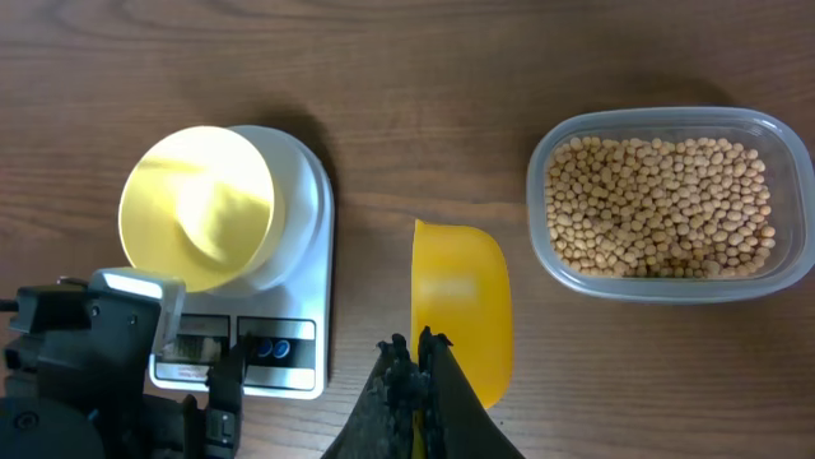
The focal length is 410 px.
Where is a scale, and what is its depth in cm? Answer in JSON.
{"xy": [270, 305], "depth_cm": 32.9}
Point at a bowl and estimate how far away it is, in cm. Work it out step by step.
Pixel: (678, 123)
Edge pixels: (671, 107), (671, 302)
Size in pixels = 302 - 107 = 195 px
Real size ≈ 12.2 cm
Distance = focal length * real size / size in pixels = 410 * 12.2 / 195 = 25.7 cm
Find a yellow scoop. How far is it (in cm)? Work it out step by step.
Pixel: (460, 291)
Edge pixels: (411, 314), (511, 314)
Size in pixels = 511 - 411 = 100 px
Real size ≈ 2.8 cm
Distance = focal length * real size / size in pixels = 410 * 2.8 / 100 = 11.5 cm
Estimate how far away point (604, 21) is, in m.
0.352
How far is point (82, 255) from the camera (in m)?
0.389
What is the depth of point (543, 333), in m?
0.316
